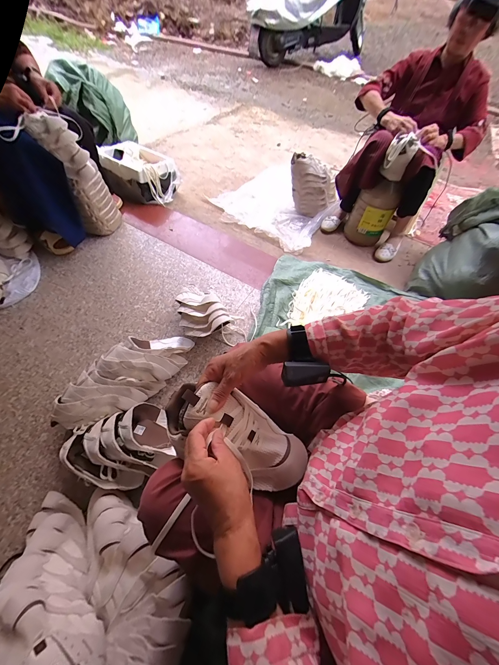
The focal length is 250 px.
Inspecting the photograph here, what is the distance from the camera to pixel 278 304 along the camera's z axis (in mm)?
1069

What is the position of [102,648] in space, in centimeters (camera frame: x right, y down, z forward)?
(-27.1, 58.2, 46.8)

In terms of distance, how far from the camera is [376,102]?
1.33 metres

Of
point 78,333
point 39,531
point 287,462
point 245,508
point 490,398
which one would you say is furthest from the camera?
point 78,333

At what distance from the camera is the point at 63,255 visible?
1.20 metres

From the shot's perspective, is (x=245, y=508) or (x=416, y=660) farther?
(x=245, y=508)

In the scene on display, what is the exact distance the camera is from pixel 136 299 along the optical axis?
1080 mm

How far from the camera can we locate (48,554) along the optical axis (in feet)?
1.92

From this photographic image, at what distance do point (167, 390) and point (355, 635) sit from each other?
77.3 centimetres

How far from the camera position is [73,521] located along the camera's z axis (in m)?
0.66

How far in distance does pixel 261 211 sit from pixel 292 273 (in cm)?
55.1

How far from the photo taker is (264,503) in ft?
1.25

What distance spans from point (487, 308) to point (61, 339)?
3.924 feet

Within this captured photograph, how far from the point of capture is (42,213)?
1.02 m

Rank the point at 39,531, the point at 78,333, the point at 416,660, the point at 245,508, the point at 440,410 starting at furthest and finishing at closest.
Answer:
the point at 78,333
the point at 39,531
the point at 245,508
the point at 440,410
the point at 416,660

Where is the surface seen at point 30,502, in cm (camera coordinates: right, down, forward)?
(-61.0, 47.5, 70.8)

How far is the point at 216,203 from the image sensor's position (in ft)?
5.00

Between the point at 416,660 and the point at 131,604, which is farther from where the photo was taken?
the point at 131,604

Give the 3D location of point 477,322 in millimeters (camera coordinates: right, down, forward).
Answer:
(219, -9, 243)

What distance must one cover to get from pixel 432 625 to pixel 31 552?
2.634 ft

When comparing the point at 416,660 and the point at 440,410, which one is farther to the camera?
the point at 440,410

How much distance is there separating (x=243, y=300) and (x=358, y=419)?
0.80m

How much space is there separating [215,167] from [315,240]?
3.303 feet
